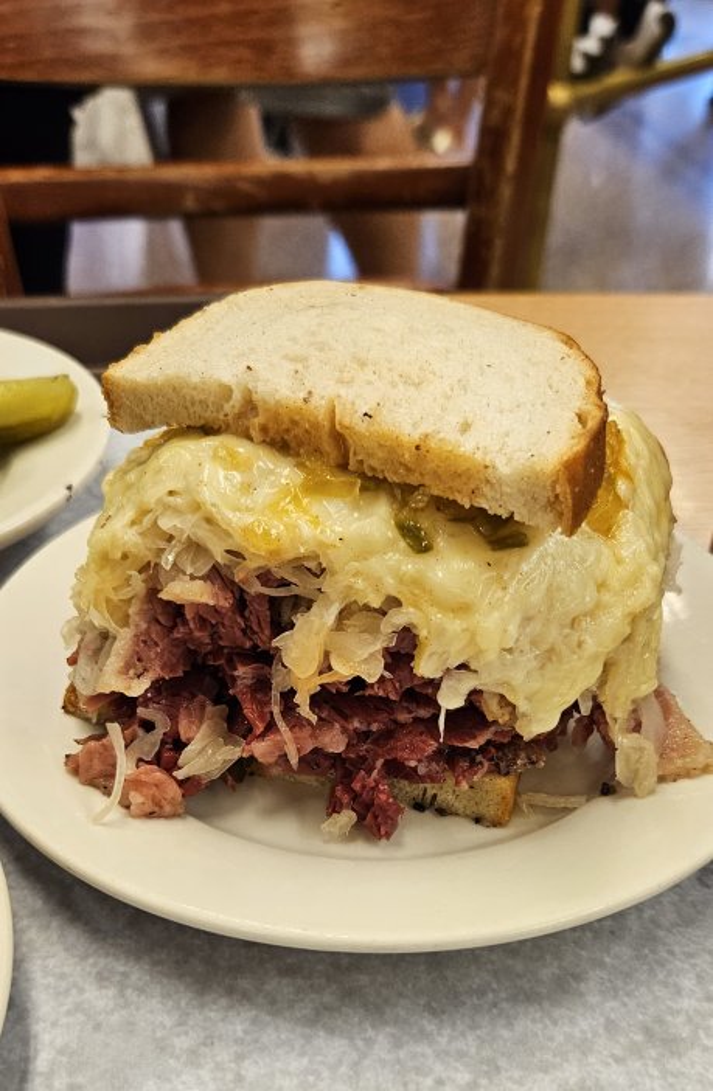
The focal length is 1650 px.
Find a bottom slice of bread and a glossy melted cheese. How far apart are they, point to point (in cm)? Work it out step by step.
Bottom slice of bread: pixel (438, 796), depth ≈ 38.0 cm
Glossy melted cheese: pixel (392, 587), depth ≈ 35.8 cm
Gap in the image plane ≈ 5.0 cm
Depth gap = 38.0 - 35.8 = 2.2 cm
Straight-line distance = √(gap in the image plane² + depth gap²) = √(5.0² + 2.2²) = 5.5 cm
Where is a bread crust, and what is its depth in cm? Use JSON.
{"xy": [382, 394], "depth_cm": 38.1}
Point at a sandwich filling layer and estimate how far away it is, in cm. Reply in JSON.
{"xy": [358, 624], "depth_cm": 36.6}
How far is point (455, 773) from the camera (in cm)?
37.5
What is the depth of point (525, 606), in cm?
35.8
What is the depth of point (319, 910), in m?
0.339
